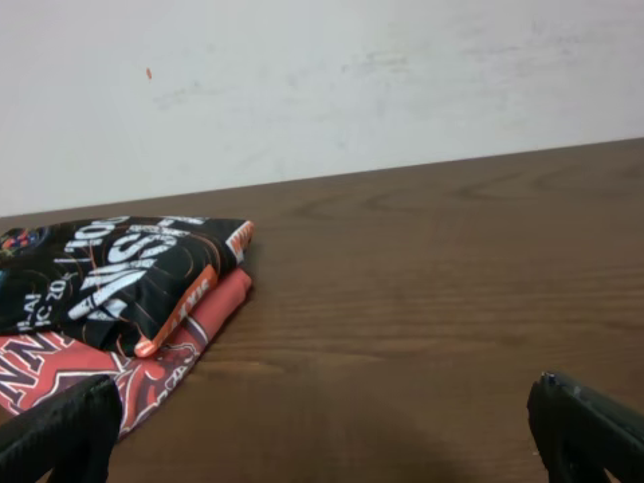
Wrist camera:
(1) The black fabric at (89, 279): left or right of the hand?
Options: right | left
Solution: left
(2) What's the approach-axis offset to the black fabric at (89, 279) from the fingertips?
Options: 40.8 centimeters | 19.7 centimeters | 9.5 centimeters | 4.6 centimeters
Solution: 19.7 centimeters
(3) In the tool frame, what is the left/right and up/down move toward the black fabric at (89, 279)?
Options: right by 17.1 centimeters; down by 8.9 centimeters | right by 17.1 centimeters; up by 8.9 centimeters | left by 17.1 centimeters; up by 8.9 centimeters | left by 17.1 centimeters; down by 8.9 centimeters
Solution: left by 17.1 centimeters; down by 8.9 centimeters
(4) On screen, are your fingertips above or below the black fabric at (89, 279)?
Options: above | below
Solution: below
